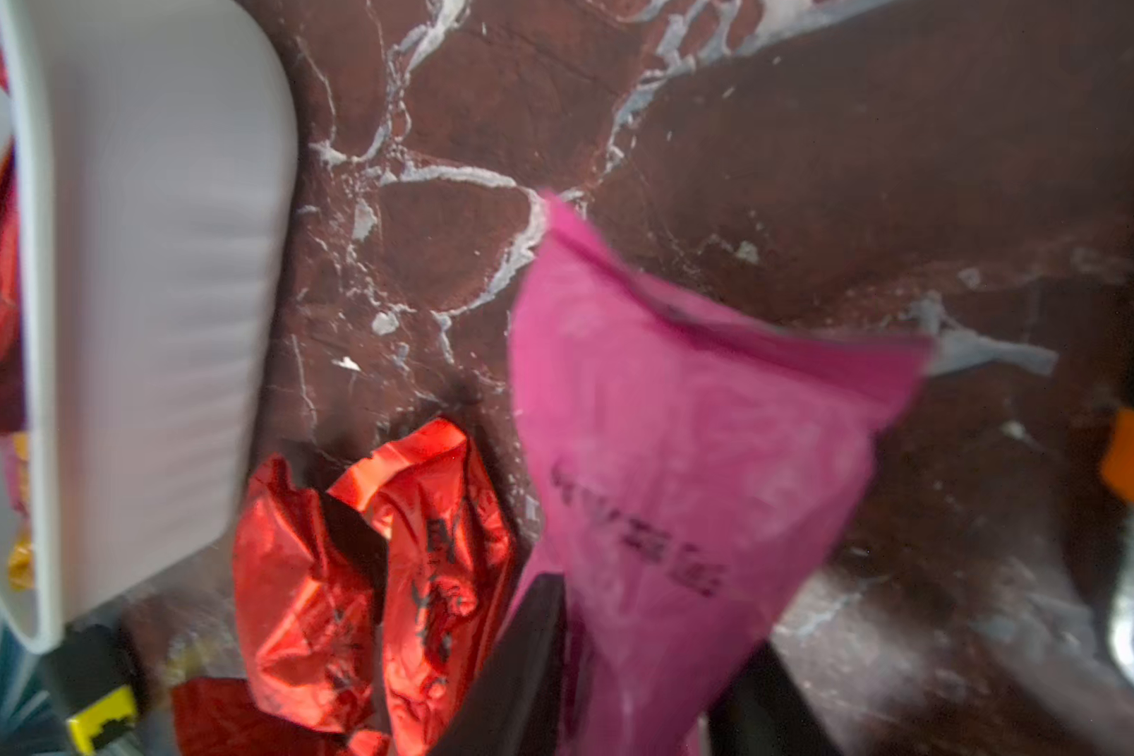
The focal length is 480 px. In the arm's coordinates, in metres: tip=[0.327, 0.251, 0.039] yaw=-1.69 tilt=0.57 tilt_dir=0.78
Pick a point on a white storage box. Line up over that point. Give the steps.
White storage box: at (149, 107)
Spot straight below the gripper: (680, 531)
Offset right in the image ≈ -0.135 m
Offset up in the image ≈ 0.100 m
Image right, in the arm's axes = (cos(yaw), sin(yaw)) = (cos(-1.69), sin(-1.69)) = (-0.119, -0.993)
Image up, in the arm's axes = (-sin(yaw), cos(yaw)) = (0.993, -0.119)
Move = offset right × image right + offset up × image up = -0.135 × (-0.119, -0.993) + 0.100 × (0.993, -0.119) = (0.115, 0.122) m
Goal = tip + move = (0.327, 0.251) + (0.115, 0.122) = (0.442, 0.373) m
Length of the move = √(0.115² + 0.122²) = 0.168 m
Lined up before the move (within 0.02 m)? 0.168 ≥ 0.02, so no
